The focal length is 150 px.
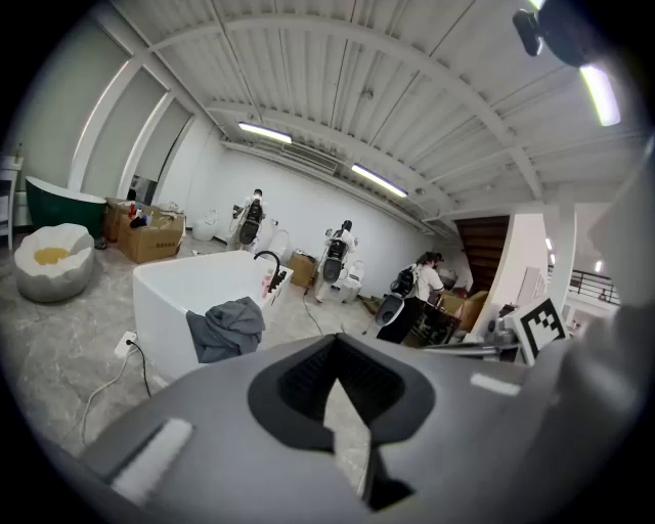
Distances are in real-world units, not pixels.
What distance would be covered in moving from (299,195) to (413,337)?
387.1 cm

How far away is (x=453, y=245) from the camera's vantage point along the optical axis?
3784mm

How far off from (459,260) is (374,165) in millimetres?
3411

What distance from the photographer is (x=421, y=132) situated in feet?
4.947

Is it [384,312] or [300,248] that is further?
[300,248]

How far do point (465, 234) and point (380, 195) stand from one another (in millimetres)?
2266

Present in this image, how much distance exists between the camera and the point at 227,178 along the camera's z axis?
334.6 centimetres

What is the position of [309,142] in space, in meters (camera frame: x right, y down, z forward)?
(-0.444, -2.447, 2.750)

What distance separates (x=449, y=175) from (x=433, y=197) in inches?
19.65

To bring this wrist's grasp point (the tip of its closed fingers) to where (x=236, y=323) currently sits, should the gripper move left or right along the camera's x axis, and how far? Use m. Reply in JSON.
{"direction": "left", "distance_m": 0.369}

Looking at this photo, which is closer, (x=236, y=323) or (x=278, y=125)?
(x=236, y=323)

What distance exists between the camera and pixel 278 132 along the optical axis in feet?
7.255

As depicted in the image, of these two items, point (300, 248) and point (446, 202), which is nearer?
point (446, 202)

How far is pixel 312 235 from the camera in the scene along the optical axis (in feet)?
12.344

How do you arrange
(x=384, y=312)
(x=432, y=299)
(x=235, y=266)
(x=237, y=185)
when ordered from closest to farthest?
(x=235, y=266) → (x=384, y=312) → (x=432, y=299) → (x=237, y=185)

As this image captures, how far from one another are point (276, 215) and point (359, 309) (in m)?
2.959

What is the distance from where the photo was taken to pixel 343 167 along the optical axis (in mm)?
3269

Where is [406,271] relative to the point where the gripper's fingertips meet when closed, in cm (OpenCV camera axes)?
(94.2, 9.4, 170.9)

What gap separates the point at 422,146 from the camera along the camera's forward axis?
1.741 metres

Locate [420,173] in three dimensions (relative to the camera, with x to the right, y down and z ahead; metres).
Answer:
(1.590, -1.548, 2.322)

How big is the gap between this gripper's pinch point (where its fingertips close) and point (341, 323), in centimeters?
231.8

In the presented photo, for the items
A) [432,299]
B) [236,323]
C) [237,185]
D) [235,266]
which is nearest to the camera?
[236,323]

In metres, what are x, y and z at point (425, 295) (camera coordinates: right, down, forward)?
(1.154, 0.433, 1.697)

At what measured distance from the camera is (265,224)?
11.842 ft

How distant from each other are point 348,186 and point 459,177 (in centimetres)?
220.5

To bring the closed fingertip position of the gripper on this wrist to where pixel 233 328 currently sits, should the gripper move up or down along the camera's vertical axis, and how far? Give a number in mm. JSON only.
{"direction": "down", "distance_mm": 203}

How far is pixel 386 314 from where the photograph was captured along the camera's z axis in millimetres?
1866
